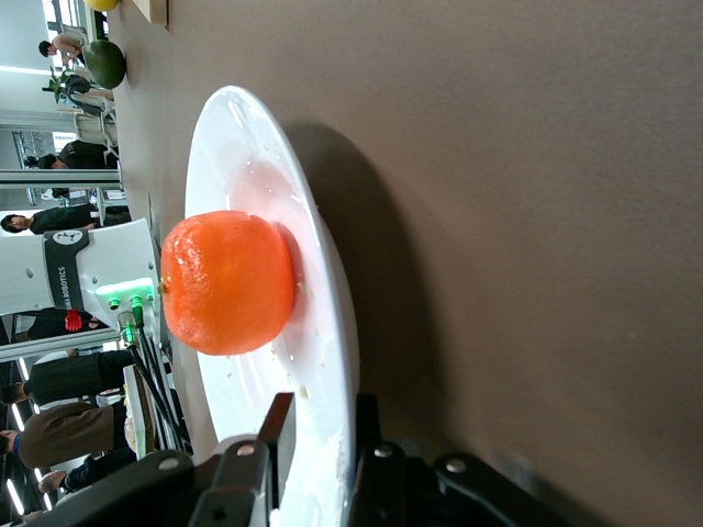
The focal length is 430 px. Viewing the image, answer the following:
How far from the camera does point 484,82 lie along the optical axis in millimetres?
106

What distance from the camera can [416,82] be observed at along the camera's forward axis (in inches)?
5.00

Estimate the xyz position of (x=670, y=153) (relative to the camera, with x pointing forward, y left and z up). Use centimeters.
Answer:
(7.4, -5.5, 2.0)

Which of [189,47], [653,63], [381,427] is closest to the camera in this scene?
[653,63]

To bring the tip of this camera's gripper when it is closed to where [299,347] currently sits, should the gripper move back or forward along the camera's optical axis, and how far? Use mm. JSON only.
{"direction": "forward", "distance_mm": 44}

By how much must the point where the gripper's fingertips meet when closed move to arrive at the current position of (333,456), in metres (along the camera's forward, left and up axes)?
(0.014, -0.002, -0.021)

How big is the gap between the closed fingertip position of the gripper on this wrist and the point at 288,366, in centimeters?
6.3

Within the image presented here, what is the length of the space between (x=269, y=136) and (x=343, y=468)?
124 mm

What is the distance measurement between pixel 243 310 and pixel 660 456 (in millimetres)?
144

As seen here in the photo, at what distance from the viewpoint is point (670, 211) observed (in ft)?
0.245

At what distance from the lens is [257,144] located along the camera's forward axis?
0.620 ft

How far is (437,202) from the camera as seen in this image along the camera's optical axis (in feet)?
0.411

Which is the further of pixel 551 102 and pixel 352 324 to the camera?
pixel 352 324

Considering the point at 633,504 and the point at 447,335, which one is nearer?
the point at 633,504

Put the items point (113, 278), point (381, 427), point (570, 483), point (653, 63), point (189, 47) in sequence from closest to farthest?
point (653, 63), point (570, 483), point (381, 427), point (189, 47), point (113, 278)

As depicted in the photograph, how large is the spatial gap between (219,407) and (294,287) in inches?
5.31

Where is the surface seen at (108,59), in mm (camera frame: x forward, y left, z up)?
(768, 449, 375)

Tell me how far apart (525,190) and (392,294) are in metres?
0.063

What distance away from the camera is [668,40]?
0.072 metres

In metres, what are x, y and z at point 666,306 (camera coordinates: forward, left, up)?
(0.077, -0.057, -0.008)

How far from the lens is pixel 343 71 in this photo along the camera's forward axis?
0.161 metres

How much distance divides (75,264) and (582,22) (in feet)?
2.182

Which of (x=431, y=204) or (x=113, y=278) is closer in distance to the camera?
(x=431, y=204)

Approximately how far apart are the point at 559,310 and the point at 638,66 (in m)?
0.050

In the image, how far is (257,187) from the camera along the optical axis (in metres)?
0.210

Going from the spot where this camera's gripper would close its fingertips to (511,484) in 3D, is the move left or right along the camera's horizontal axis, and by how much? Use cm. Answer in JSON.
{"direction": "right", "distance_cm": 4.9}

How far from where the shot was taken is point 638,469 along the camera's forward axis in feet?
0.277
